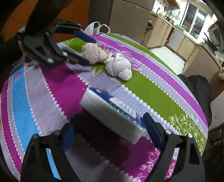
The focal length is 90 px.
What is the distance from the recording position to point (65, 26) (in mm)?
124

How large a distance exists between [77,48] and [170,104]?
29.8 centimetres

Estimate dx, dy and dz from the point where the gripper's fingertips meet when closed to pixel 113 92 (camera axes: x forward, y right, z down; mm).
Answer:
(28, 0, -36)

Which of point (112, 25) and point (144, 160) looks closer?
point (144, 160)

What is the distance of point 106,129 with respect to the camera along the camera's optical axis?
0.12m

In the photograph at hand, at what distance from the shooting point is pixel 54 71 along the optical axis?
166 mm

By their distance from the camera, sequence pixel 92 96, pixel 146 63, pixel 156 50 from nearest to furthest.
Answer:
pixel 92 96 → pixel 146 63 → pixel 156 50

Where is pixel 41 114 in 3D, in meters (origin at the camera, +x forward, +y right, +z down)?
(0.109, -0.127, 0.040)

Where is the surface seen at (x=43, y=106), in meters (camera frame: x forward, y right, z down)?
(0.118, -0.128, 0.026)

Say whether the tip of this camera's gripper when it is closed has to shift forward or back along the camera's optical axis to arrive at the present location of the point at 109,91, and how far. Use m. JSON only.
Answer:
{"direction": "forward", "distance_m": 0.028}

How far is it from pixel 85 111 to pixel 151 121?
0.10 meters

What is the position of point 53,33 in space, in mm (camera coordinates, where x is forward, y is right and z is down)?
(102, -110, -108)

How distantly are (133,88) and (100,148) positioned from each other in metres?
0.13

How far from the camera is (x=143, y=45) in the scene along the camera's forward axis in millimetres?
1369

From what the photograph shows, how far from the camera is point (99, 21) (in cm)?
60.2

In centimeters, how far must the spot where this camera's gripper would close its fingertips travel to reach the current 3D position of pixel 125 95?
4.8

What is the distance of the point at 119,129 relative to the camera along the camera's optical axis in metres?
0.08

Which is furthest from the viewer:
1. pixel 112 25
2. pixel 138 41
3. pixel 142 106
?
pixel 138 41

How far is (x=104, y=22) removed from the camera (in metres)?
0.58

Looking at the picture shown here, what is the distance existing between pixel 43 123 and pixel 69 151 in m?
0.06

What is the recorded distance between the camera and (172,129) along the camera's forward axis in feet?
0.42

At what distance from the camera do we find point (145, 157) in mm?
98

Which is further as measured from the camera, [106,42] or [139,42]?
[139,42]

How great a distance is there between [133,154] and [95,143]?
0.06 meters

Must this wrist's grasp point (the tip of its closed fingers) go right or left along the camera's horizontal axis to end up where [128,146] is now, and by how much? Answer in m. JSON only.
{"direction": "right", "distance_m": 0.022}

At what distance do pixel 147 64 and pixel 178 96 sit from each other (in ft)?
0.42

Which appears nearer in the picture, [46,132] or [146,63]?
[46,132]
